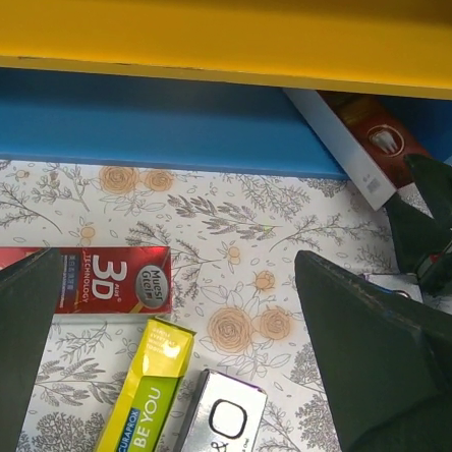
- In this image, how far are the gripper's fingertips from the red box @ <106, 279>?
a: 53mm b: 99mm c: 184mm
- c
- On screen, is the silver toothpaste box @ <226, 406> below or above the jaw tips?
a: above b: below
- b
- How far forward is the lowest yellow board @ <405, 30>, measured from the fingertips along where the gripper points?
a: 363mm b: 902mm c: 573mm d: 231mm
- d
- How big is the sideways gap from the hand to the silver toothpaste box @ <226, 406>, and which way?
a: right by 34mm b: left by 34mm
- a
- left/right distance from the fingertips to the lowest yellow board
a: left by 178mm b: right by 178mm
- b
